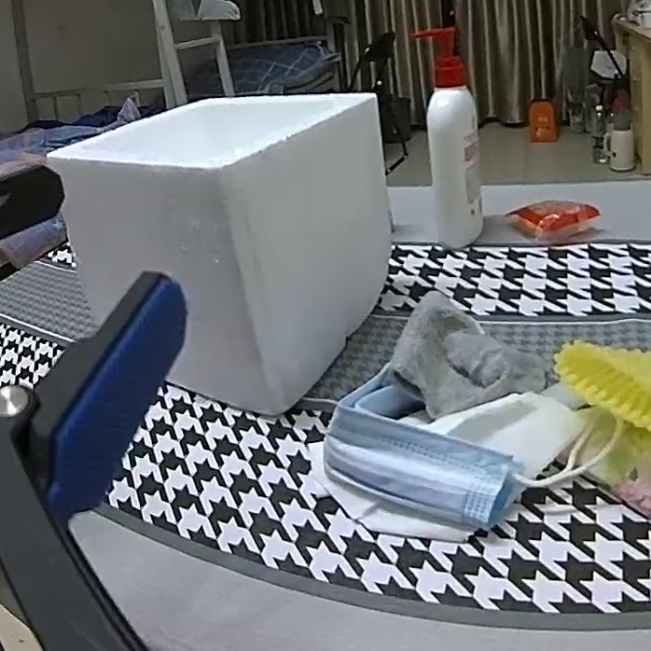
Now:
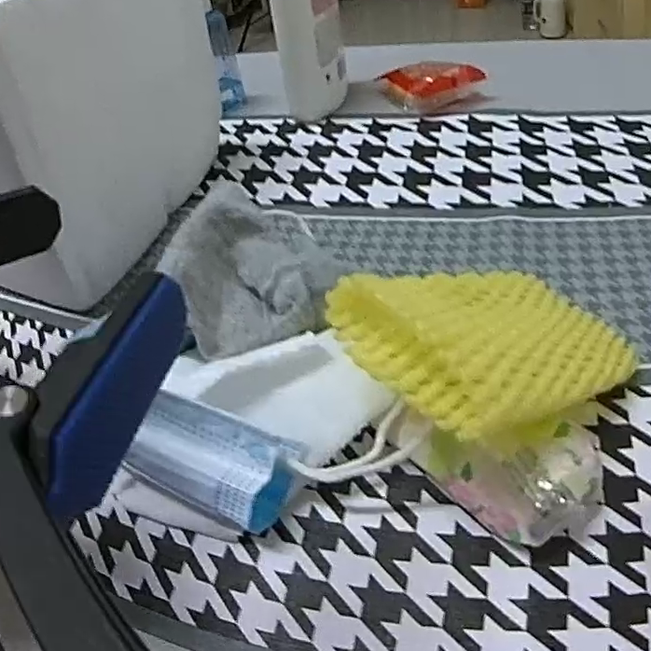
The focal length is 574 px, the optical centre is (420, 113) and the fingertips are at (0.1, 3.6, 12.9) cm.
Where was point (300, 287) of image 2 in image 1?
[504, 363]
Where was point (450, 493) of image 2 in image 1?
[618, 494]
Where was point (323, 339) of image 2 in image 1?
[525, 397]
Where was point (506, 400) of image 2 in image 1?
out of view
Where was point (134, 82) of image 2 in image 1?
[339, 217]
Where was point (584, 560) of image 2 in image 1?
out of view
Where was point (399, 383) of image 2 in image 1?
[608, 403]
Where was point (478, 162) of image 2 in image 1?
[601, 281]
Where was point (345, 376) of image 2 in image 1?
[548, 418]
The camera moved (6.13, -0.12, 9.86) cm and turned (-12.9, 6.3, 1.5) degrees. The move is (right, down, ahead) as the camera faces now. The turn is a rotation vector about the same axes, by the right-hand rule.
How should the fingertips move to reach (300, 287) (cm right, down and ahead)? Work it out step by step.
Match in image 1: (504, 363)
Lens distortion: too large to triangulate
Depth by eye ≈ 21.1 cm
Right of the camera ≈ -4.6 cm
Down from the camera ≈ 6.7 cm
From the fingertips = (right, down, depth) − fingertips = (-4.6, 6.7, 21.1) − (0.1, 3.6, 12.9) = (-4.7, 3.1, 8.2) cm
Between the fingers? no
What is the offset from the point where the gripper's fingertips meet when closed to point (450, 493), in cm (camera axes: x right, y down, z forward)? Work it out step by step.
Match in image 1: (618, 494)
Lens distortion: too large to triangulate
Depth by eye ≈ 15.5 cm
Right of the camera ≈ 1.0 cm
Down from the camera ≈ 12.3 cm
From the fingertips = (right, down, depth) − fingertips = (1.0, 12.3, 15.5) − (0.1, 3.6, 12.9) = (0.9, 8.7, 2.6) cm
Between the fingers? no
